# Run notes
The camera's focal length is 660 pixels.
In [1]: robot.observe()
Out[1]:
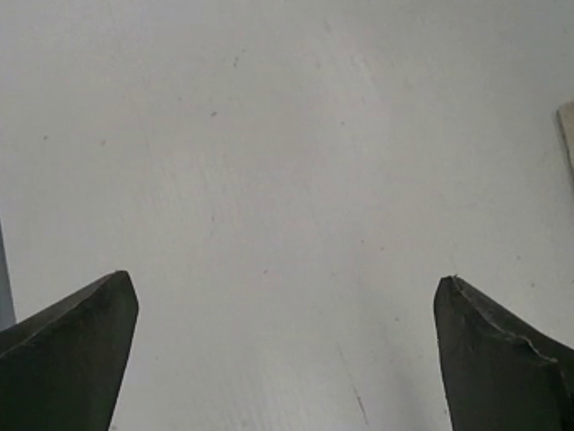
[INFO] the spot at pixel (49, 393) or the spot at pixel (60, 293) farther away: The spot at pixel (60, 293).
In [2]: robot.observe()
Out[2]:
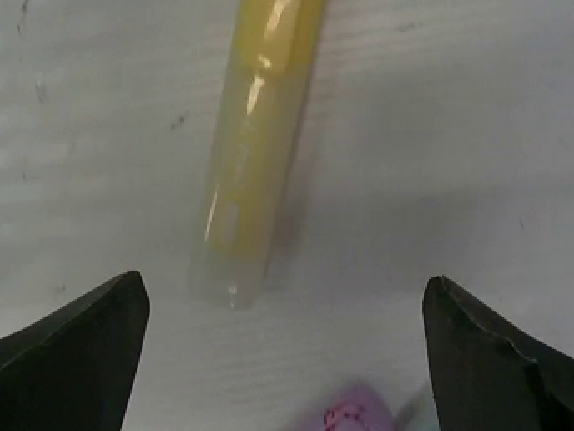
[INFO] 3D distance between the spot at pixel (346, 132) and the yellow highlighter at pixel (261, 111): 2.8 centimeters.
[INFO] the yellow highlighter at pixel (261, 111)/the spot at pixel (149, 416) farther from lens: The spot at pixel (149, 416).
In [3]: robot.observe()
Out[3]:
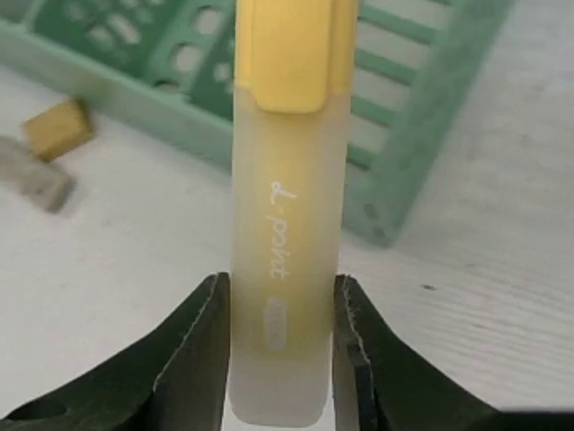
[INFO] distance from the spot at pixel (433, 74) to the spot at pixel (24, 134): 23.8 centimeters.
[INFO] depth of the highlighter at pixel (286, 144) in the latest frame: 13.1 centimeters.
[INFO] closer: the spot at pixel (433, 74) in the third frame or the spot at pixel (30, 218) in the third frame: The spot at pixel (433, 74) in the third frame.
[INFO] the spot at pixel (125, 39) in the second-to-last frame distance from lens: 20.5 centimeters.
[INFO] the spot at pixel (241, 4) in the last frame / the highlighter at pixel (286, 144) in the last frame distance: 2.8 centimeters.
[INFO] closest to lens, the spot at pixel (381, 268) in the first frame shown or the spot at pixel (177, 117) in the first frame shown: The spot at pixel (381, 268) in the first frame shown.
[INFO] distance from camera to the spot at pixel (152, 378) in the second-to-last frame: 22.5 centimeters.
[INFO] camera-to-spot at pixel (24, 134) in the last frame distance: 36.8 centimeters.
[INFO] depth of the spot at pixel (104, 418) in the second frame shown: 12.5 centimeters.
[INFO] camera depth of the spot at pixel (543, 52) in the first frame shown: 32.4 centimeters.
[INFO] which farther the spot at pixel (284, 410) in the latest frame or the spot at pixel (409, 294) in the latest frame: The spot at pixel (409, 294) in the latest frame.
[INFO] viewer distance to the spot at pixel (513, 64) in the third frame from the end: 32.6 centimeters.
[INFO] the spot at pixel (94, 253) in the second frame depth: 21.9 centimeters.
